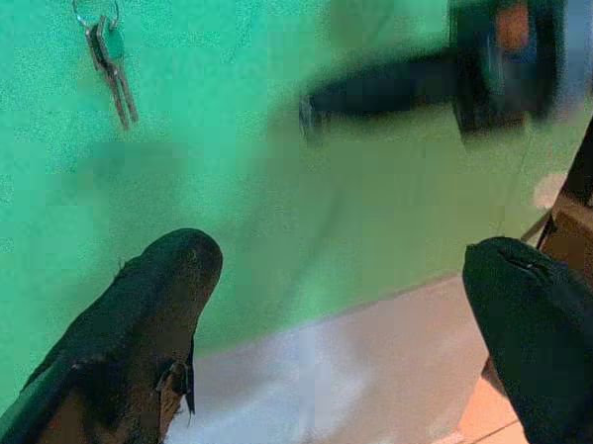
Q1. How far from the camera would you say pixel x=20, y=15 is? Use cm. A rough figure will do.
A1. 19

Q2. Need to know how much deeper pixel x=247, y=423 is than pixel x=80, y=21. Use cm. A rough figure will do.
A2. 28

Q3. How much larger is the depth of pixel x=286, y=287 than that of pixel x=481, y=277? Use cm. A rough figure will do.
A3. 27

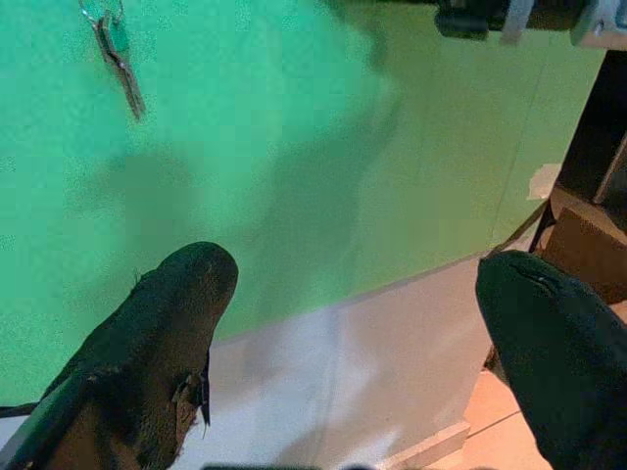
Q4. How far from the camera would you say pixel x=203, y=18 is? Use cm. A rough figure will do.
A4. 22

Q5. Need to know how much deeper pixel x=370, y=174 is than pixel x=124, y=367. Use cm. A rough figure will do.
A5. 28

